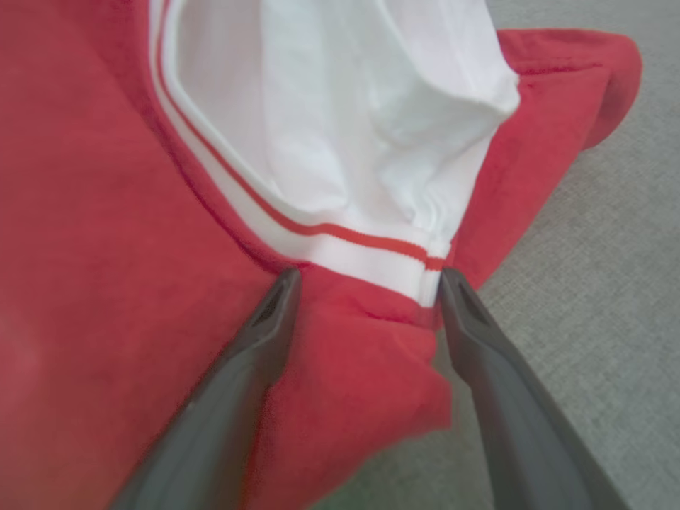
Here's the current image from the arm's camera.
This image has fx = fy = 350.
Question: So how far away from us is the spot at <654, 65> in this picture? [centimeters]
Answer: 15.4

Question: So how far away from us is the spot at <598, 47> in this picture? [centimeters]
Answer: 12.6

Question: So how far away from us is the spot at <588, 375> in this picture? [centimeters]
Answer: 8.8

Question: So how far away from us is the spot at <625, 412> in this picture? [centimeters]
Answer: 8.3

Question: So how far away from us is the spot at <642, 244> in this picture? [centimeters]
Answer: 10.6

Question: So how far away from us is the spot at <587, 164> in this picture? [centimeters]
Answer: 12.3

